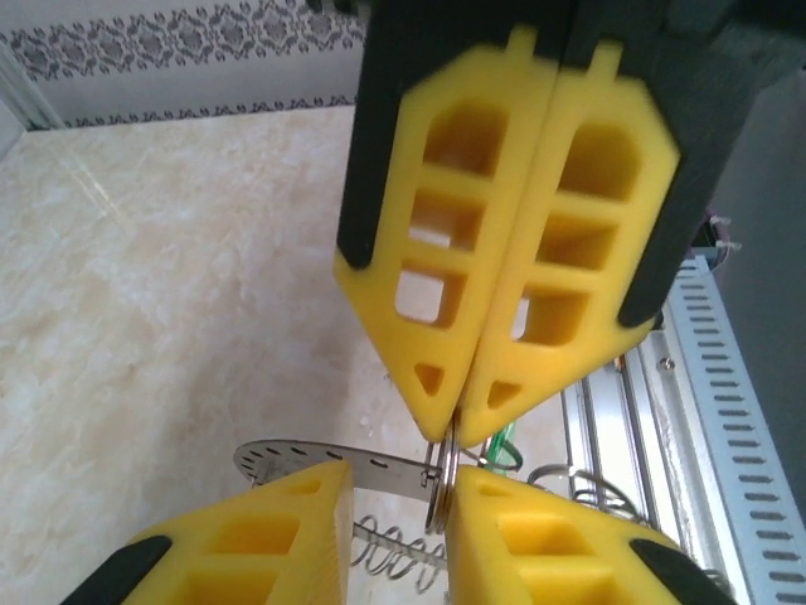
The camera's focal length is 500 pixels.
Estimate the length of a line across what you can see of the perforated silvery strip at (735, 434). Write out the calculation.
Real size ≈ 4.1 cm
Endpoints: (707, 443), (765, 426)
Size in the image = √((765 - 707)² + (443 - 426)²) = 60 px
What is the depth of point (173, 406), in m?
0.403
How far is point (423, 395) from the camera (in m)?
0.084
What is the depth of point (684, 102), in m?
0.066
